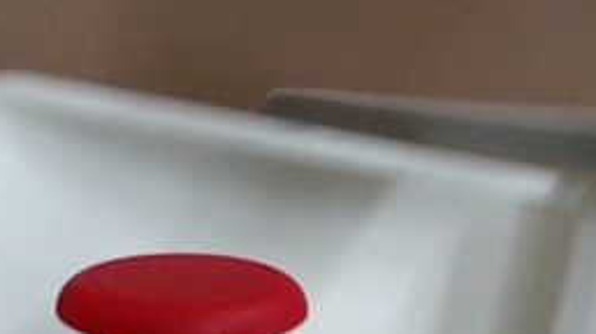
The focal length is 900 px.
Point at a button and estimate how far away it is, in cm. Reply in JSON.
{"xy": [182, 300], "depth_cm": 13.3}
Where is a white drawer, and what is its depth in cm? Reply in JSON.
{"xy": [434, 251], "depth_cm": 25.8}
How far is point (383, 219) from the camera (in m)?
0.26
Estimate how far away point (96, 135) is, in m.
0.23
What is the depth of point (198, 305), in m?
0.13
